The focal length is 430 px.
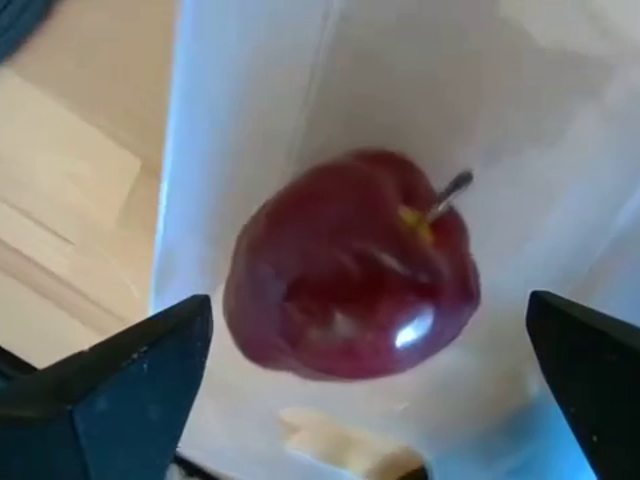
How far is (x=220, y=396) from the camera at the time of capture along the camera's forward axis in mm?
260

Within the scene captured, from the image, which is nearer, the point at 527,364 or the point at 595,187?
the point at 595,187

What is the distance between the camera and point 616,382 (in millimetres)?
71

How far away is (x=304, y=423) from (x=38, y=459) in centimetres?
21.7

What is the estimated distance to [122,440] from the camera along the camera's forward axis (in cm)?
6.7

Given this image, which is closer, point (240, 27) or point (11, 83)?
point (240, 27)

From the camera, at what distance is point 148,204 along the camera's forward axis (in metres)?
0.202

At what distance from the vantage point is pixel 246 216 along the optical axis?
19.1 centimetres

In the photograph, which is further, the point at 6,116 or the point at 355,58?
the point at 6,116

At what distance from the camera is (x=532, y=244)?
0.164 meters

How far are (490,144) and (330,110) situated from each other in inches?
2.30

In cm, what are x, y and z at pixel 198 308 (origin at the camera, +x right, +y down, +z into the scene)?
(-2.6, 1.5, 9.4)

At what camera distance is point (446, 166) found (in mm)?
158

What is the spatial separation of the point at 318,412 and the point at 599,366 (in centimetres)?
19.2

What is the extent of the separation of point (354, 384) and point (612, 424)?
0.538ft

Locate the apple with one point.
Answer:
[352,268]

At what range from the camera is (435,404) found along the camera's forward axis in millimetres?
218

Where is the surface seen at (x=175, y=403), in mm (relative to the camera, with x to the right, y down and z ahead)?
(-28, 31, 83)
